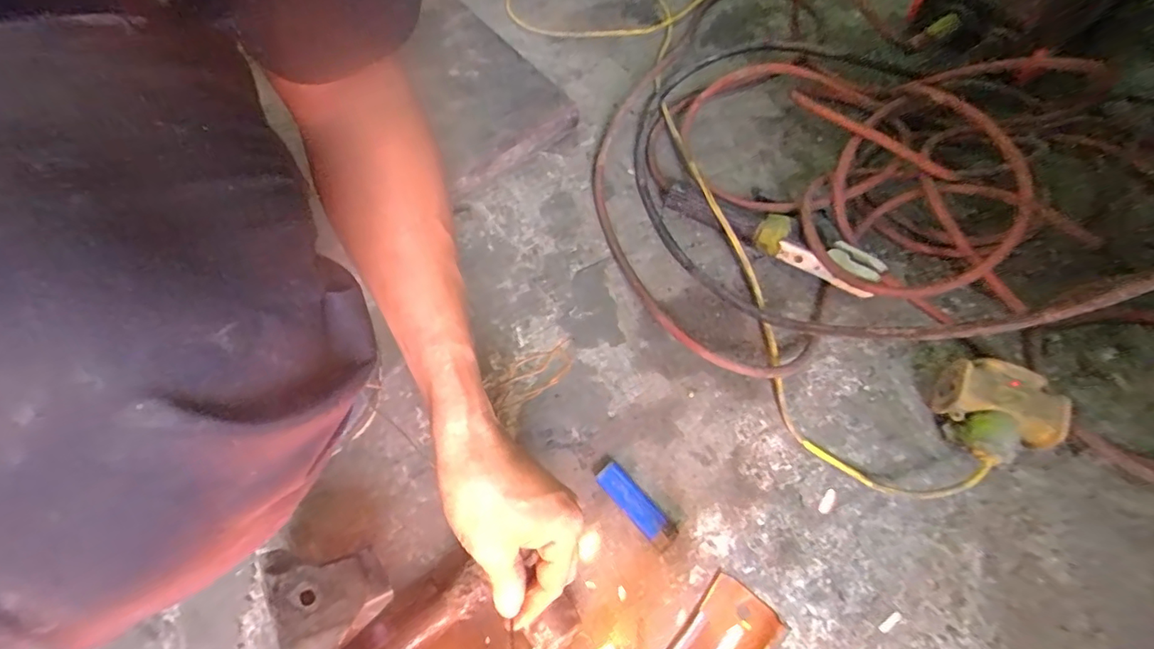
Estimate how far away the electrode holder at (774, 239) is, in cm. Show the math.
Edge pixels: (670, 185), (878, 280)
Real size ≈ 24.2 cm
Size in the image = √((878 − 670)² + (280 − 185)²) = 229 px
Focal length ≈ 520 px
Distance from the camera = focal length × real size / size in the image = 520 × 24.2 / 229 = 55.0 cm
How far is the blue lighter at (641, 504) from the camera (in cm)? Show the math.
Edge pixels: (601, 467), (670, 543)
Real size ≈ 8.8 cm
Size in the image = √((670 − 601)² + (543 − 467)²) = 103 px
Distance from the camera = focal length × real size / size in the image = 520 × 8.8 / 103 = 44.4 cm
